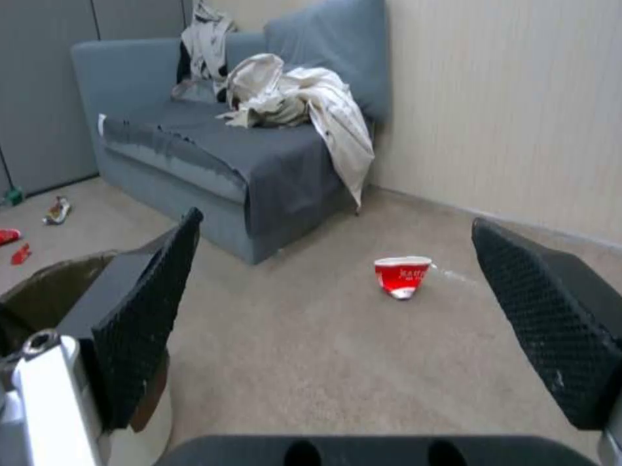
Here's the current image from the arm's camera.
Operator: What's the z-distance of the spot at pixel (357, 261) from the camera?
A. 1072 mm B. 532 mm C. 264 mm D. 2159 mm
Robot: A.
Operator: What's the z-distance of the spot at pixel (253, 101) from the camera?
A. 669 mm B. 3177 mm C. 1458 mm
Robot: C.
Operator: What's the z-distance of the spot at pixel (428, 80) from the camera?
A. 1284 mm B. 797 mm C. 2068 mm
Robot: A.
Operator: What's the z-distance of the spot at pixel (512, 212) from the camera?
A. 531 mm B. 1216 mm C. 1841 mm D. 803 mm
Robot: B.
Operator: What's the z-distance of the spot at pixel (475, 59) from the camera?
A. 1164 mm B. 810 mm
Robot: A.
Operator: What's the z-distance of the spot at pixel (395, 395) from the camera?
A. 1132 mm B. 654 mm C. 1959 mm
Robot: B.
